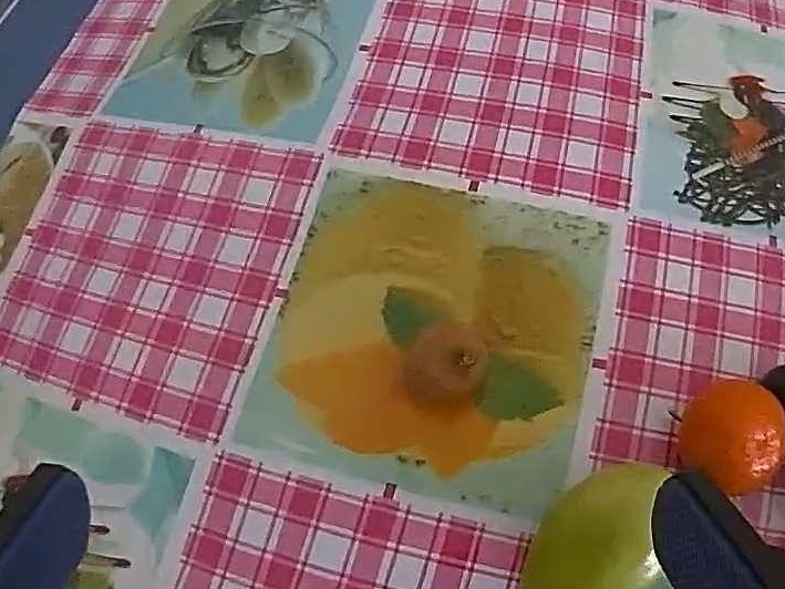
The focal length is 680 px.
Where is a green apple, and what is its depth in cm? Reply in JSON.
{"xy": [589, 557], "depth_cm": 16.6}
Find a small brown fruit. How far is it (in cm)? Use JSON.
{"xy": [448, 358], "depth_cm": 20.8}
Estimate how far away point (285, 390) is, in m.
0.232
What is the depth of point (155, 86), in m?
0.305
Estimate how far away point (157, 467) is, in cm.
22.5
